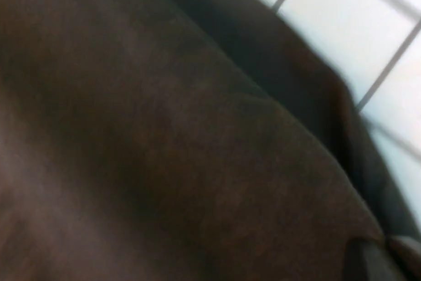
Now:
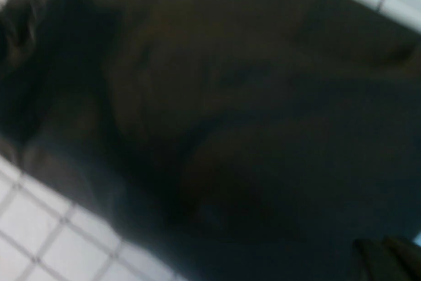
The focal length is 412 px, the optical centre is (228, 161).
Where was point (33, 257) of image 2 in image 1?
out of view
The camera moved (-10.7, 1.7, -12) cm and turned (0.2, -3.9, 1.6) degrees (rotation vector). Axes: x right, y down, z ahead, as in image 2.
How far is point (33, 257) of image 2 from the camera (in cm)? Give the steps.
Same point in image 1: out of view, so can't triangulate
Estimated depth: about 32.3 cm
